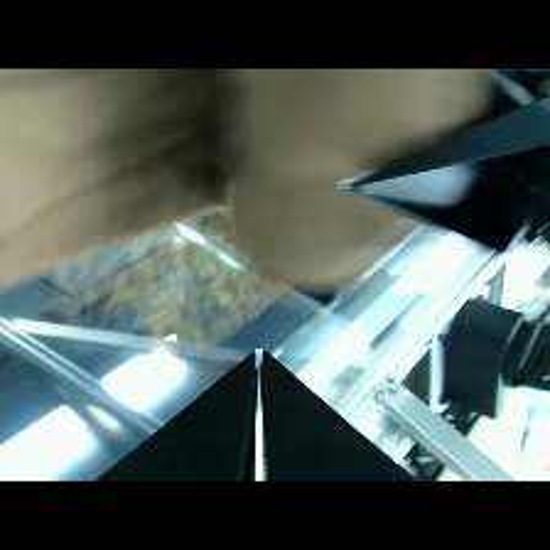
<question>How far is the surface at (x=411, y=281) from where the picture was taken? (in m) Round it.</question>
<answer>0.64m.</answer>
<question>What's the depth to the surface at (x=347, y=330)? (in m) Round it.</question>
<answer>0.57m.</answer>
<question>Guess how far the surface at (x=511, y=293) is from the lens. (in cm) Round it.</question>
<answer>90cm.</answer>
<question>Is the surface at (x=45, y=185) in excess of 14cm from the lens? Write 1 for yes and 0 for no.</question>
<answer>1</answer>
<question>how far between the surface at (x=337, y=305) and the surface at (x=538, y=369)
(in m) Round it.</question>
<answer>0.27m.</answer>
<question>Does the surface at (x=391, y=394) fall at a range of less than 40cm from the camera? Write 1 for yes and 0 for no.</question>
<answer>0</answer>
